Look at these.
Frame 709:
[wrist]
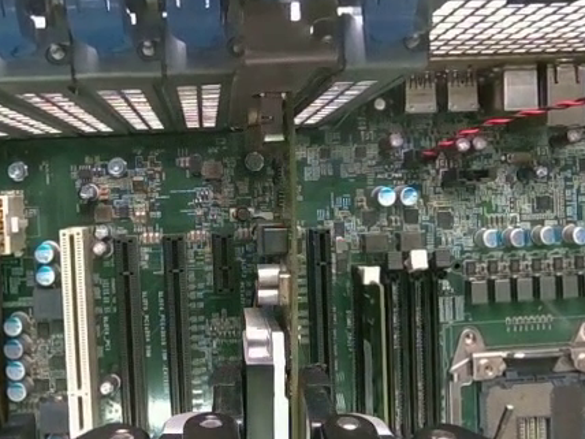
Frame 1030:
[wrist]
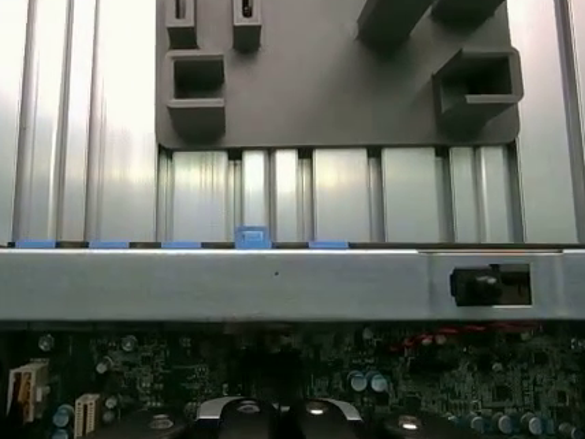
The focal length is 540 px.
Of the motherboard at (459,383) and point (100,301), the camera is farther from the motherboard at (459,383).
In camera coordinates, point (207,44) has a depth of 12.3 in.
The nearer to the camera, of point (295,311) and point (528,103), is point (295,311).
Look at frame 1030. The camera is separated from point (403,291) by 5.2 in.
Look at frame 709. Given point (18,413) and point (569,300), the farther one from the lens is point (569,300).
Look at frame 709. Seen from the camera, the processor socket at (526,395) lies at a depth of 10.0 in.
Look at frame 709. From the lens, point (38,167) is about 8.7 in away.
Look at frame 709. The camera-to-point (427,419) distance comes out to 9.7 in.
